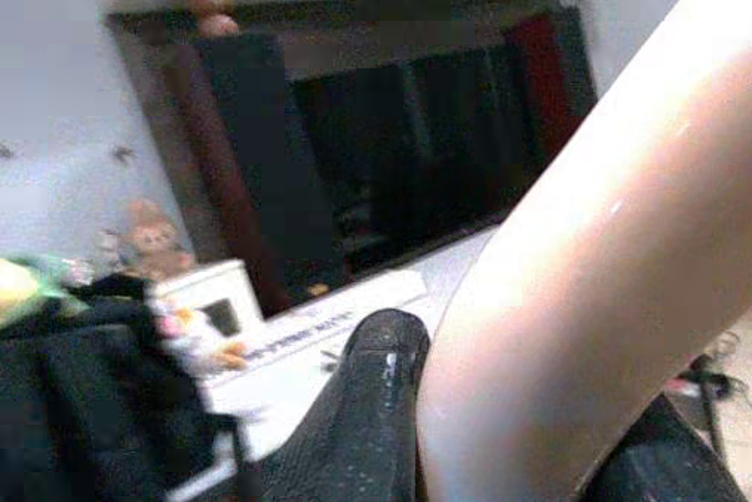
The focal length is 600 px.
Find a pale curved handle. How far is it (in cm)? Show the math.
Location: (620, 268)
Edge pixels: (545, 177), (736, 321)
Span in pixels = √((736 − 545)² + (321 − 177)²) = 239 px
True span ≈ 2.4 cm
Distance = focal length × true span ÷ span in pixels = 600 × 2.4 ÷ 239 = 6.0 cm
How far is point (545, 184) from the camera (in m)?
0.06
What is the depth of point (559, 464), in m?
0.06
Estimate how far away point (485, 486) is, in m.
0.06
